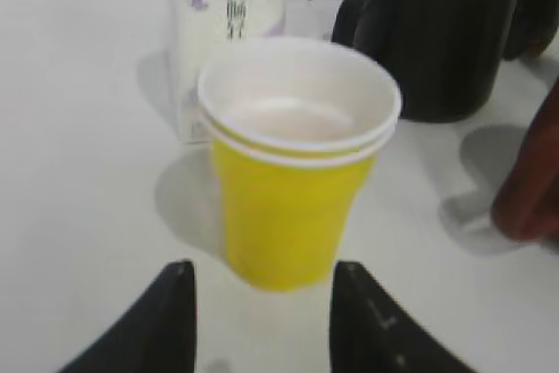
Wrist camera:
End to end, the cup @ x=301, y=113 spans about 0.10m.
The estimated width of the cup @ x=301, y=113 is 0.06m.
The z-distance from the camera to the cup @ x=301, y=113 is 0.22m.
